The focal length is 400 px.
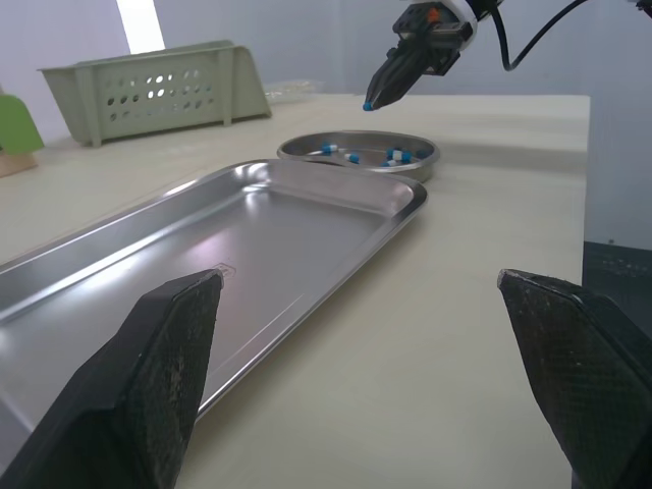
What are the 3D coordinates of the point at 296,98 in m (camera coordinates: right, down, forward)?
(-0.060, -0.293, 0.799)

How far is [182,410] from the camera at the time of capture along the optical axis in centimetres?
7.4

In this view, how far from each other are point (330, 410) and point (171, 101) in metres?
0.578

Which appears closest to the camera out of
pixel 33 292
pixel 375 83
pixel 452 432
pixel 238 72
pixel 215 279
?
pixel 215 279

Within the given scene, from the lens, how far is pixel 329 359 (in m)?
0.193

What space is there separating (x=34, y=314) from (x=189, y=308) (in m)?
0.225

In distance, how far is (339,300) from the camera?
23.1 cm

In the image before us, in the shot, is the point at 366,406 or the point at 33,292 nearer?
the point at 366,406

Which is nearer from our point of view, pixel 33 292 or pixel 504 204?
pixel 33 292

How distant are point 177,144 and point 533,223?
18.83 inches

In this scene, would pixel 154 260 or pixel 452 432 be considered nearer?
pixel 452 432

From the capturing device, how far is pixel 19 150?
20.04 inches

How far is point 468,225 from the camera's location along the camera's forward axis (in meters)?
0.293

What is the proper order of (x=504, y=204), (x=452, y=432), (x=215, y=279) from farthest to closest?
(x=504, y=204) > (x=452, y=432) > (x=215, y=279)

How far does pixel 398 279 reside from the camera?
9.57 inches

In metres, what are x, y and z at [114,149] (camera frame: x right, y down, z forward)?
(-0.310, -0.140, 0.581)

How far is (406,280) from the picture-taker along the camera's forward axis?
24.1cm

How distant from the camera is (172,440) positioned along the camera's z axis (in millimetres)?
69

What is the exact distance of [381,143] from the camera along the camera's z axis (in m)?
0.453

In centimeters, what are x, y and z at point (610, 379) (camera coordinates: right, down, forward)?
(4.6, 2.2, 6.4)

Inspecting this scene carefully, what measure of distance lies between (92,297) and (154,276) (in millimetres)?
39

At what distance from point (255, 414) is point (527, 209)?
0.830ft

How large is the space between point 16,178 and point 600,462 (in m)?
0.632
